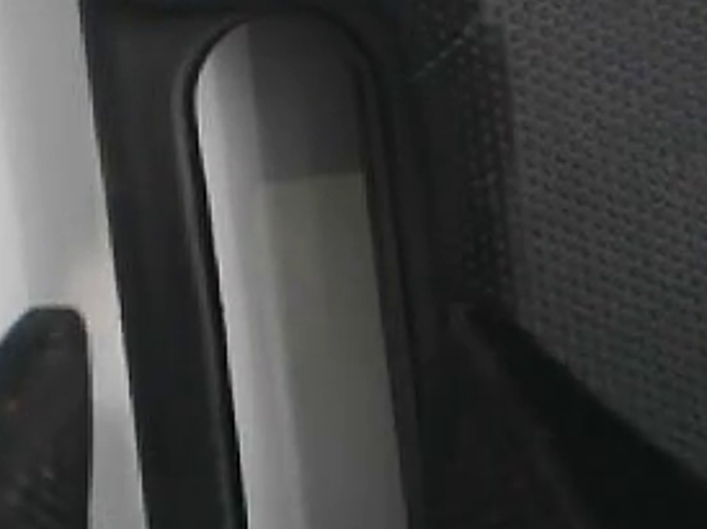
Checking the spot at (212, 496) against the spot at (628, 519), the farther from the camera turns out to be the spot at (212, 496).
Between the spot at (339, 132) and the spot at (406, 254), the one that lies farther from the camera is the spot at (339, 132).
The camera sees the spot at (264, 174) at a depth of 21.1 cm.
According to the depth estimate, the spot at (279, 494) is 22.1 cm from the camera.
